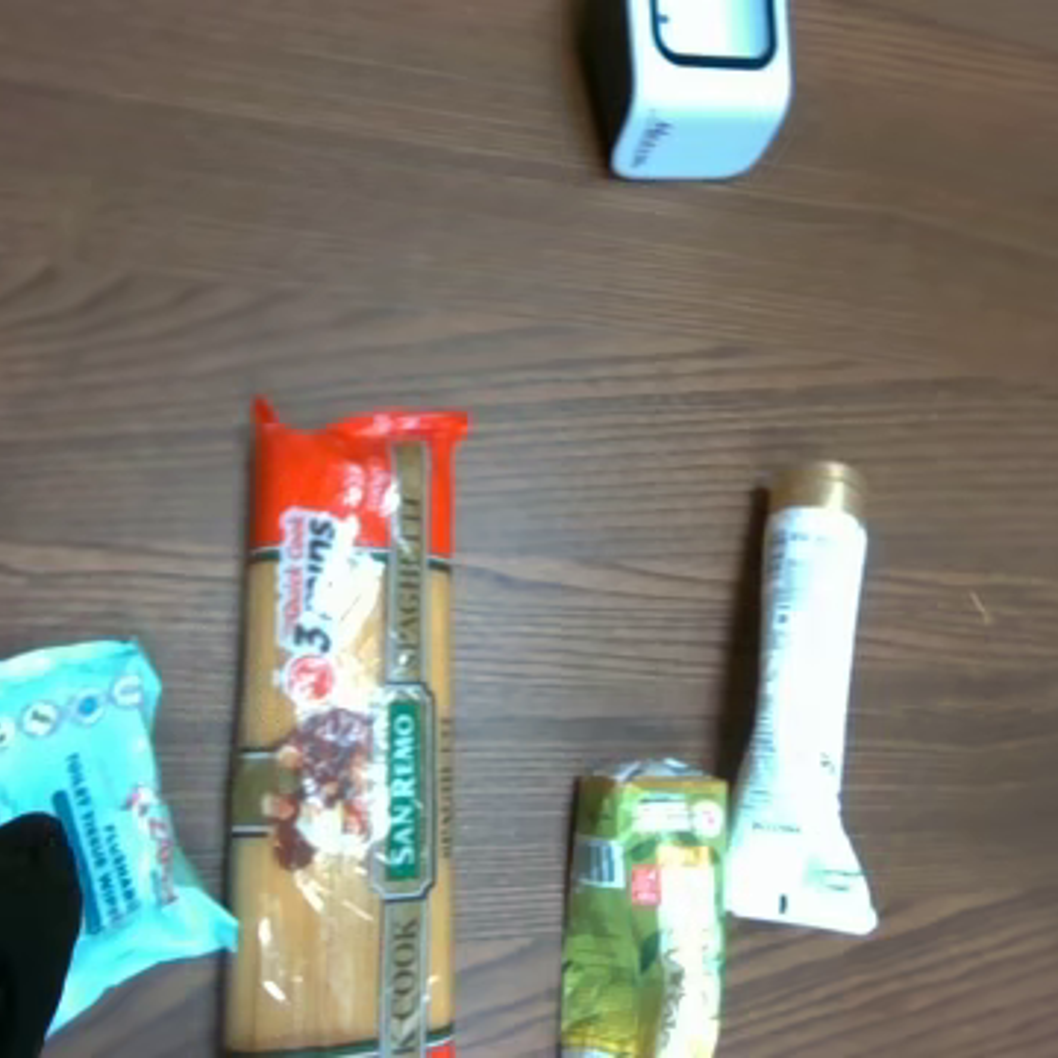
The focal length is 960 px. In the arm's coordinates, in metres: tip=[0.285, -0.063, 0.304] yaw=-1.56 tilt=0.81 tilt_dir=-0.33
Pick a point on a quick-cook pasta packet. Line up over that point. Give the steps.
Quick-cook pasta packet: pixel (342, 974)
Spot straight below the gripper: (302, 829)
Gap right in the picture ≈ 0.018 m
Gap up in the picture ≈ -0.049 m
Picture right, in the arm's axes = (cos(yaw), sin(yaw)) = (cos(-1.56), sin(-1.56)) = (0.011, -1.000)
Picture up, in the arm's axes = (-sin(yaw), cos(yaw)) = (1.000, 0.011)
Move = gap right × picture right + gap up × picture up = 0.018 × (0.011, -1.000) + (-0.049) × (1.000, 0.011) = (-0.049, -0.019) m
New position = tip + move = (0.285, -0.063) + (-0.049, -0.019) = (0.236, -0.082) m
Length of the move = √((-0.049)² + (-0.019)²) = 0.053 m
Lined up before moving (within 0.02 m)? 0.053 ≥ 0.02, so no
